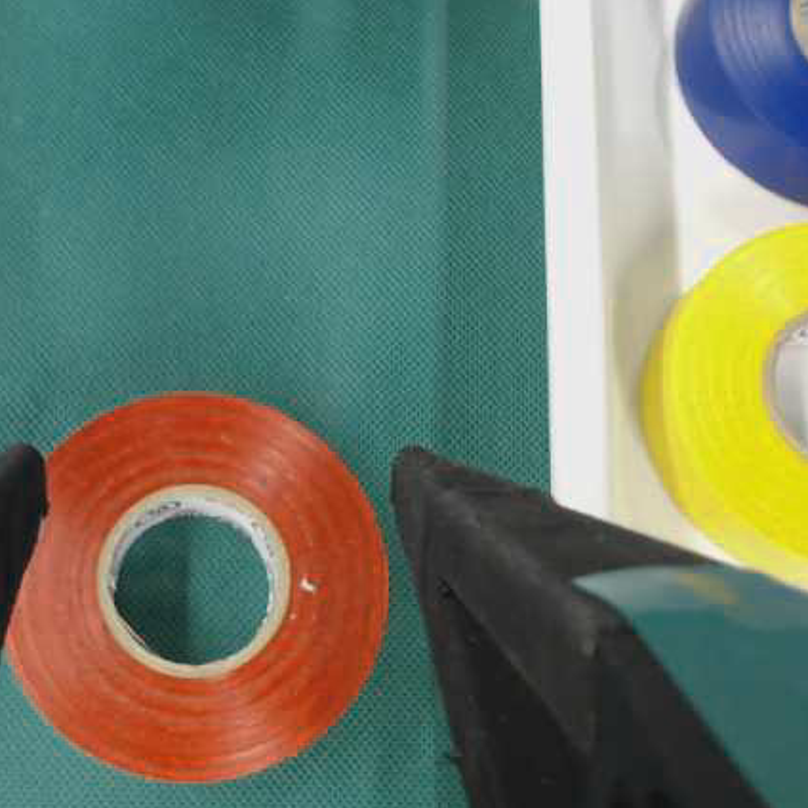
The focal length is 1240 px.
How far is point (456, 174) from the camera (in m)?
0.279
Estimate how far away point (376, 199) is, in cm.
27.6
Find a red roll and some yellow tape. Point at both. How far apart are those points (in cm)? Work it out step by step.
Red roll: pixel (204, 454), depth ≈ 24.1 cm
Yellow tape: pixel (797, 517), depth ≈ 23.8 cm
Difference in the image plane ≈ 11.5 cm
Depth difference = 24.1 - 23.8 = 0.3 cm
Total distance = √(difference in the image plane² + depth difference²) = √(11.5² + 0.3²) = 11.5 cm
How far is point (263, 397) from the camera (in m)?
0.263
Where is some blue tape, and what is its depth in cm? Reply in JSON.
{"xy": [797, 130], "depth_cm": 26.3}
